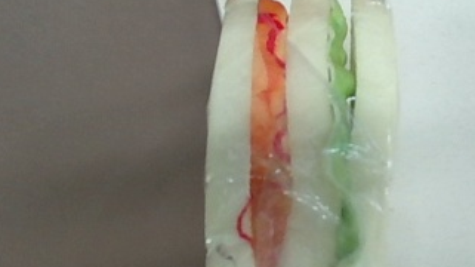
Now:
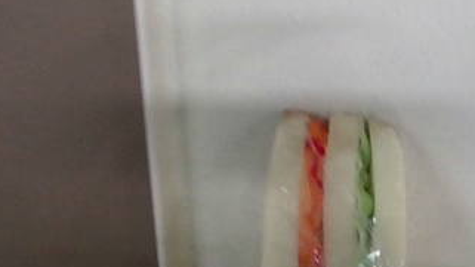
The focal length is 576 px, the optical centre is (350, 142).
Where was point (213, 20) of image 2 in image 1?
hidden
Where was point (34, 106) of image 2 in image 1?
[143, 128]
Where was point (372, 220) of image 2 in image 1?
moved
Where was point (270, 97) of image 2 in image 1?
hidden
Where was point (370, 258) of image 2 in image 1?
moved
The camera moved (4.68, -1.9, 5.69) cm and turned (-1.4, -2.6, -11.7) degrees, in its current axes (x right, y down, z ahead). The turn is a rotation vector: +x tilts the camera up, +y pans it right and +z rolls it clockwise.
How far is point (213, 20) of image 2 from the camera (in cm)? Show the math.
Same point in image 1: hidden, so can't triangulate
Depth by eye: about 22.5 cm
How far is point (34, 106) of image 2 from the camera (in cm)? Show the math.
Same point in image 1: (143, 128)
Lens distortion: small
Without the rotation = (143, 128) rotated by (1.4, 2.6, 11.7) degrees = (180, 76)
Parallax in x = 180 - 34 = 146 px
Pixels from centre = 180 - 350 = -170 px
Depth = (focal length * move right - pixels from centre * move ahead) / parallax = (576 * 4.68 - (-170) * 5.69) / 146 = (2695.68 - (-967.3)) / 146 = 3662.98 / 146 = 25.1 cm
